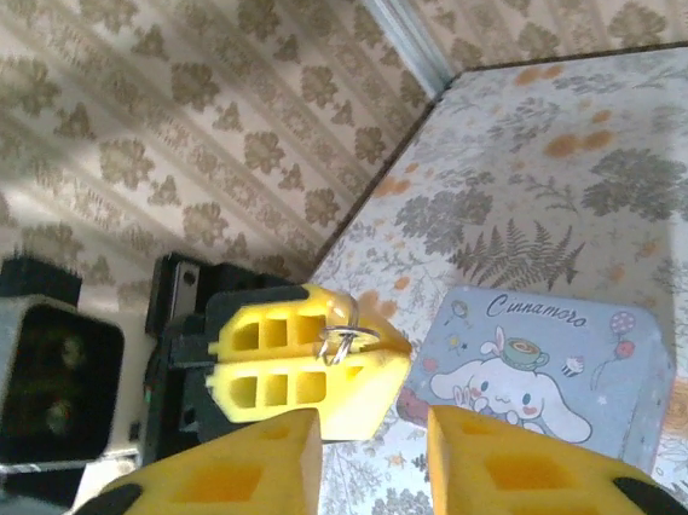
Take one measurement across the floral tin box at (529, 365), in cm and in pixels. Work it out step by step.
Real size: about 18.4 cm
Edge pixels: (424, 344), (669, 394)
Apparent size = sqrt((669 - 424)^2 + (394 - 344)^2) = 250 px
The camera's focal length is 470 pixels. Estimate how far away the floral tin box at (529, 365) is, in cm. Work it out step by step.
Depth = focal length * real size / apparent size = 470 * 18.4 / 250 = 34.6 cm
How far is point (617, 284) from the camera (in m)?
0.417
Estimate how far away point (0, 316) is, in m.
0.120
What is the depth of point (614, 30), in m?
0.588
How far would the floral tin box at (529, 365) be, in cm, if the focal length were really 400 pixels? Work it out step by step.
Depth = focal length * real size / apparent size = 400 * 18.4 / 250 = 29.4 cm
